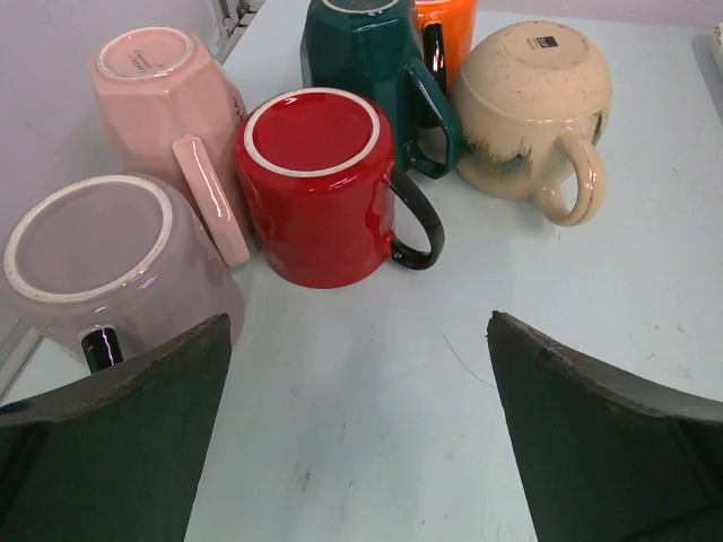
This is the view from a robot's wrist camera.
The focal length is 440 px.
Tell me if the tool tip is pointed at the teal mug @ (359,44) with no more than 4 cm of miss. Yes.
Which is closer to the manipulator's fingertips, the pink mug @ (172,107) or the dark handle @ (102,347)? Pretty sure it's the dark handle.
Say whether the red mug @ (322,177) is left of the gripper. Yes.
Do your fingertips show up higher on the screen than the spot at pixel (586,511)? Yes.
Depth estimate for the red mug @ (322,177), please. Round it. It's 21 cm away.
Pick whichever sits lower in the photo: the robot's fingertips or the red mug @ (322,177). The robot's fingertips are lower in the photo.
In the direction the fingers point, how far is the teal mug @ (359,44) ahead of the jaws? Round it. 17 cm or so.
